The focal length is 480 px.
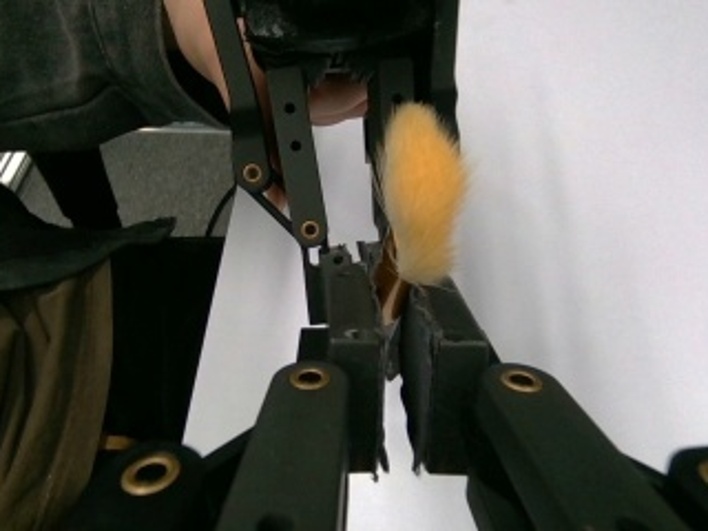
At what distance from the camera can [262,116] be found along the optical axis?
0.147 metres

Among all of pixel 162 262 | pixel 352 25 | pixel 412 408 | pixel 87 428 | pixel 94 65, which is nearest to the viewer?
pixel 412 408

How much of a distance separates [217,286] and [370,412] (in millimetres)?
227

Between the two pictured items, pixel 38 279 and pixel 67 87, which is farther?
pixel 38 279

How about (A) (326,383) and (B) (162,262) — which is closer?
(A) (326,383)

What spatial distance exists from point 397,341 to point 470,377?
2.6 cm

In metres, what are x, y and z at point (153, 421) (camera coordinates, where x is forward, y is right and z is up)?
(0.358, -0.152, -0.118)

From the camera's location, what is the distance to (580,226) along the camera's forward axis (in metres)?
0.304

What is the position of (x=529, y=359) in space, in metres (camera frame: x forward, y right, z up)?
(0.260, 0.094, -0.050)

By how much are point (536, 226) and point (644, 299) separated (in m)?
0.072

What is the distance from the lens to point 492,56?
1.272 ft

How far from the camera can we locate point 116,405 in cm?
35.1

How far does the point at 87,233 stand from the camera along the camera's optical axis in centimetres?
46.0

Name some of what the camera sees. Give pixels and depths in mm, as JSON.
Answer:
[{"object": "orange bristle tuft", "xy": [419, 204], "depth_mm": 82}]

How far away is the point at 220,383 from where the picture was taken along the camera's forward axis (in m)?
0.257

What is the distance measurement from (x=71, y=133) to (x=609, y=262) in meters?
0.345

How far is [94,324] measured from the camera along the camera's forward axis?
377mm

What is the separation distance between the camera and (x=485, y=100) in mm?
363
